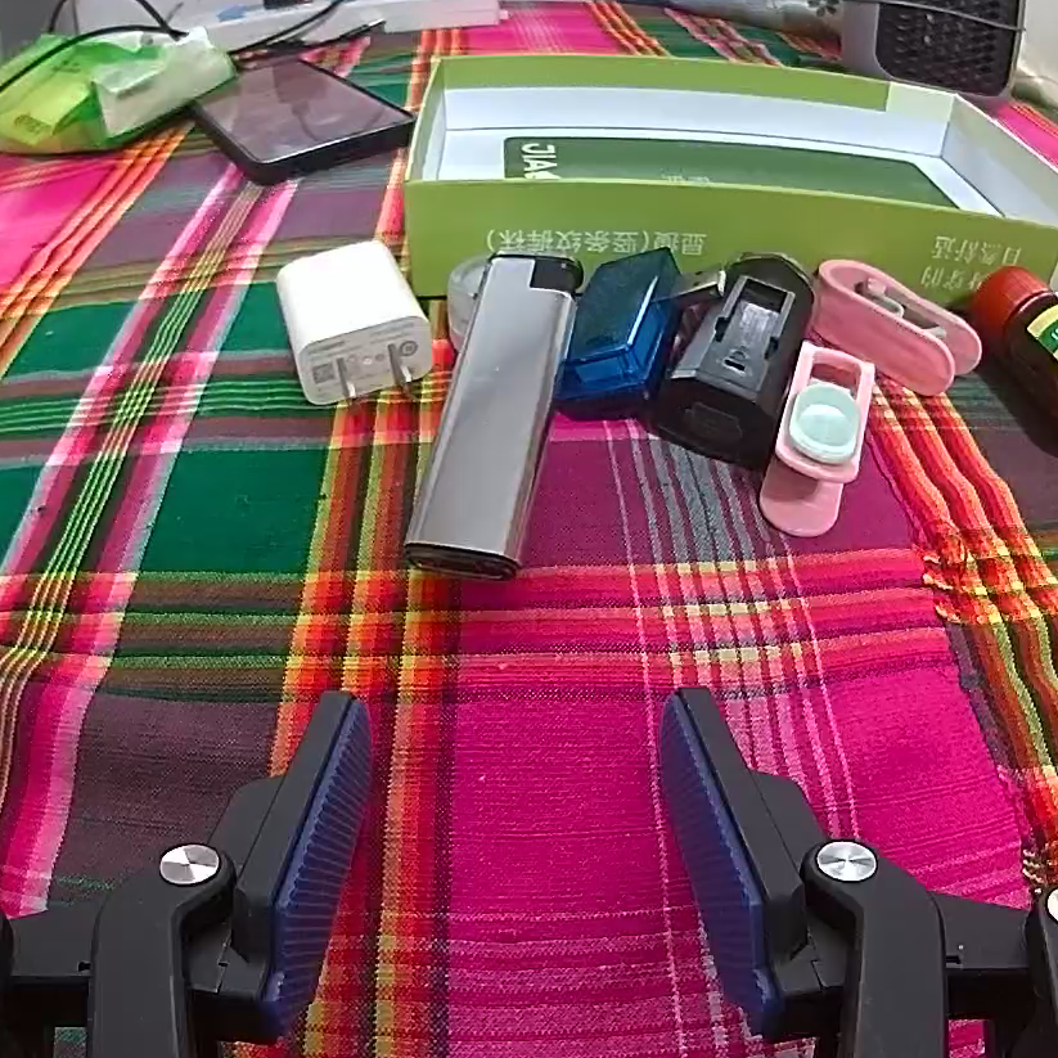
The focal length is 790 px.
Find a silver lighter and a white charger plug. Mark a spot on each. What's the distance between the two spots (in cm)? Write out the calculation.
Silver lighter: at (475, 495), depth ≈ 14.8 cm
White charger plug: at (354, 315), depth ≈ 18.0 cm
Gap across the image ≈ 5.2 cm
Depth gap = 18.0 − 14.8 = 3.2 cm
Distance = √(gap across the image² + depth gap²) = √(5.2² + 3.2²) = 6.1 cm
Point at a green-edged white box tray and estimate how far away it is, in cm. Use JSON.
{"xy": [561, 152], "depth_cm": 29.0}
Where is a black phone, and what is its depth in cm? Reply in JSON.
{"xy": [289, 117], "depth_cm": 31.7}
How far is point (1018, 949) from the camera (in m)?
0.062
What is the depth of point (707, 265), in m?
0.206
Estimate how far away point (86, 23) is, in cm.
55.8
